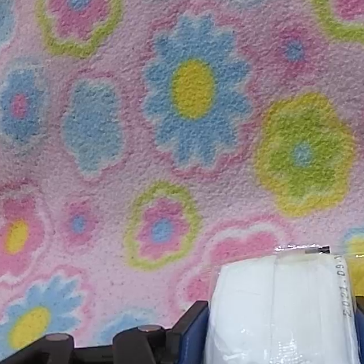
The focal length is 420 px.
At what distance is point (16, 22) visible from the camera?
0.264m

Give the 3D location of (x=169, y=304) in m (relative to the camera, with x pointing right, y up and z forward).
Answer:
(-0.007, -0.056, 0.190)

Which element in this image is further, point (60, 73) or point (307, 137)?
point (60, 73)

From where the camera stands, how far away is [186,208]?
0.754 feet

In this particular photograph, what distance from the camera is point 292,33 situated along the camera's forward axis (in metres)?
0.193

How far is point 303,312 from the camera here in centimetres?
11.4

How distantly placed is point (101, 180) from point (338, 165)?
0.136 meters

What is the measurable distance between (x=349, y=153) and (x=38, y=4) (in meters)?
0.215

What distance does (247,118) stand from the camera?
0.211m

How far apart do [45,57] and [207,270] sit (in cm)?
16.7

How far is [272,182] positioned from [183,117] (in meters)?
0.059

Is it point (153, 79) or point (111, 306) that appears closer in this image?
point (111, 306)

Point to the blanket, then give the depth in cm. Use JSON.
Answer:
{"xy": [156, 87], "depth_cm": 23.1}

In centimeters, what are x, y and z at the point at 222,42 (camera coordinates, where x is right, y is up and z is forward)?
(1.8, 7.1, 20.9)

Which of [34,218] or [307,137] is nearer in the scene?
[307,137]

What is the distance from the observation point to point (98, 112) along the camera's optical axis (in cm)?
24.8

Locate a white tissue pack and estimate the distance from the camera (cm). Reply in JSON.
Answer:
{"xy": [282, 333], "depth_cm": 11.0}

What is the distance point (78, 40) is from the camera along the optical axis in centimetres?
24.6

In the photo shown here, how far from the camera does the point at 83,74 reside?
248 millimetres
